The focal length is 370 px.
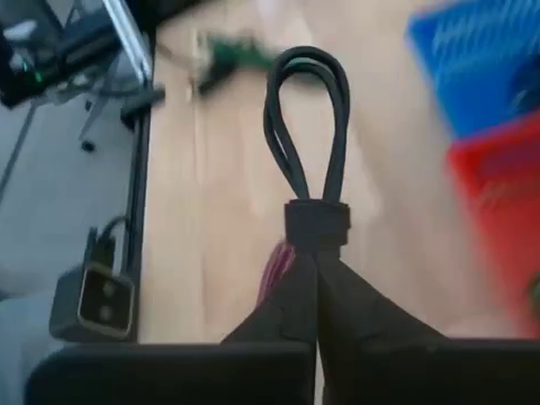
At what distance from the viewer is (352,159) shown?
26.9 cm

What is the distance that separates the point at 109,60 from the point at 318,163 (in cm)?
41.8

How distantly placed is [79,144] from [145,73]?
183.1 cm

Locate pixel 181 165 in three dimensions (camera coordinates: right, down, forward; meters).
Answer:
(-0.082, -0.034, 0.344)

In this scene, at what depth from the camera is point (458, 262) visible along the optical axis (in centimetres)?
20.2

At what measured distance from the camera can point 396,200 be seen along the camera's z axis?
0.237 metres

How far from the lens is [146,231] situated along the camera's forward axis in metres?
0.318

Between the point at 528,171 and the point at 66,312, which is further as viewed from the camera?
the point at 66,312

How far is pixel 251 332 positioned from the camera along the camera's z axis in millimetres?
61

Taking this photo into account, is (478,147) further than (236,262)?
No

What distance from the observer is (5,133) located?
251.7cm

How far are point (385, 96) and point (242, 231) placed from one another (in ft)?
0.508

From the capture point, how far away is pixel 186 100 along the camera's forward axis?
0.398 m

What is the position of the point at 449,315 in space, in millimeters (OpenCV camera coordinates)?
(96, 60, 190)

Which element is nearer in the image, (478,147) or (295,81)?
(478,147)

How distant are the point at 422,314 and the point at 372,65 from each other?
0.212 metres

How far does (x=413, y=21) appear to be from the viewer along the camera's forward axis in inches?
9.05
